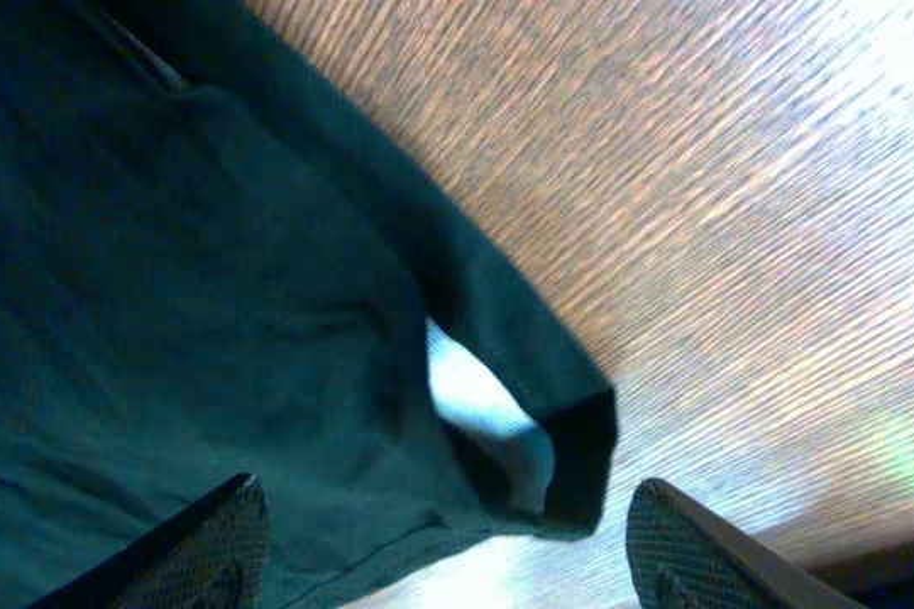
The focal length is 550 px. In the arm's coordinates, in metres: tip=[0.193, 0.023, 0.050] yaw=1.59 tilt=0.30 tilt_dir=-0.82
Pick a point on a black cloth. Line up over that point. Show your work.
Black cloth: at (193, 252)
Going straight down, the gripper lands at: (500, 301)
Error right in the picture: about -0.088 m
Error up in the picture: about 0.005 m
Picture right, in the arm's axes = (cos(yaw), sin(yaw)) = (cos(1.59), sin(1.59)) = (-0.019, 1.000)
Picture up, in the arm's axes = (-sin(yaw), cos(yaw)) = (-1.000, -0.019)
Move = error right * picture right + error up * picture up = -0.088 * (-0.019, 1.000) + 0.005 * (-1.000, -0.019) = (-0.003, -0.088) m
Goal = tip + move = (0.193, 0.023) + (-0.003, -0.088) = (0.190, -0.065) m
Length of the move = sqrt((-0.003)^2 + (-0.088)^2) = 0.088 m
Lined up already (within 0.02 m)? 0.088 >= 0.02, so no
